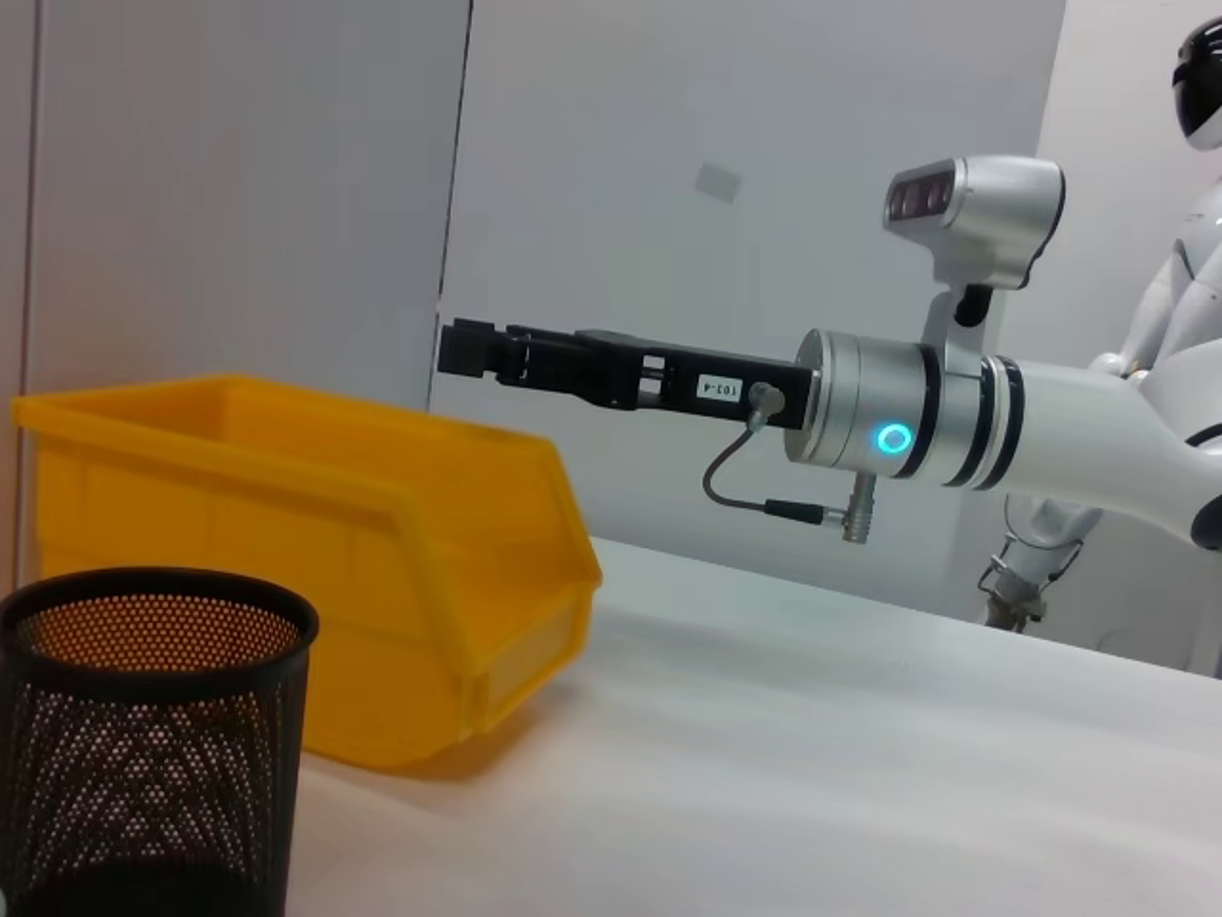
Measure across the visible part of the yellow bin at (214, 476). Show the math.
True size ≈ 23.7 cm
Edge pixels: (37, 516), (585, 630)
Size in pixels = sqrt((585 - 37)^2 + (630 - 516)^2) = 560 px
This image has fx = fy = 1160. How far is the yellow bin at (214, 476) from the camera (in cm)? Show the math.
Distance from the camera = focal length * true size / size in pixels = 1160 * 23.7 / 560 = 49.1 cm
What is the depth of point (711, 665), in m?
0.62
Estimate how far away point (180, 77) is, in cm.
55.6
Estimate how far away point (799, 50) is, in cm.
76.9
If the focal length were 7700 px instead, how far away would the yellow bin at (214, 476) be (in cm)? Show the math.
Distance from the camera = focal length * true size / size in pixels = 7700 * 23.7 / 560 = 325.9 cm
